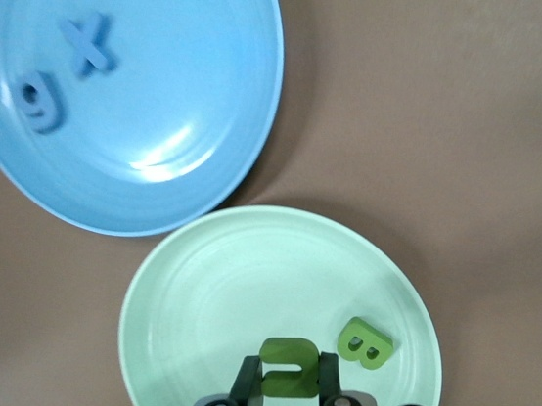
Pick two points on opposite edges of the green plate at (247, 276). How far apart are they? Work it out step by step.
Real span: about 18.2 cm
Edge pixels: (121, 316), (424, 307)
Apparent span = sqrt((424 - 121)^2 + (316 - 307)^2) = 303 px
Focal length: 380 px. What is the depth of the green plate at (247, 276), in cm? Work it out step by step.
Depth = focal length * real span / apparent span = 380 * 18.2 / 303 = 22.8 cm
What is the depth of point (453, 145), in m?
0.211
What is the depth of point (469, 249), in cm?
22.0
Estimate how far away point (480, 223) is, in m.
0.216
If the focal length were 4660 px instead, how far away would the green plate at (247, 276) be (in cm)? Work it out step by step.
Depth = focal length * real span / apparent span = 4660 * 18.2 / 303 = 279.9 cm
